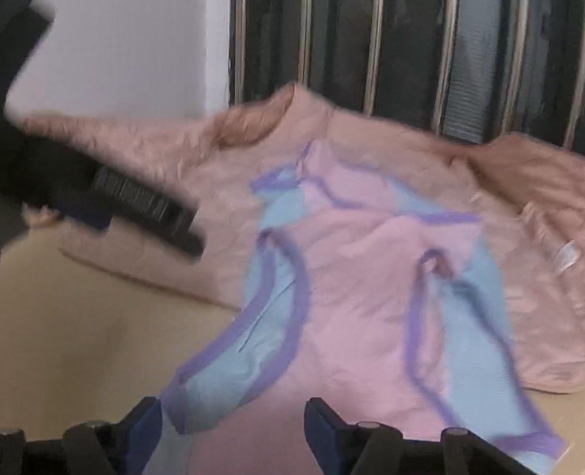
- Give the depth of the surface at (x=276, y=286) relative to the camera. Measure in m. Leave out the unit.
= 0.292
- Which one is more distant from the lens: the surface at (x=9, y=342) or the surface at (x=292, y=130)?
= surface at (x=292, y=130)
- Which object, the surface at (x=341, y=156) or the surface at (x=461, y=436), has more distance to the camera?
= surface at (x=341, y=156)
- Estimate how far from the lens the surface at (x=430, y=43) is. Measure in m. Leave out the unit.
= 0.667
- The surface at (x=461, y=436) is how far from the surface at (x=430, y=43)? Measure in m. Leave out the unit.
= 0.751
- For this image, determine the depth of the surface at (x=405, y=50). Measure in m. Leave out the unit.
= 0.687
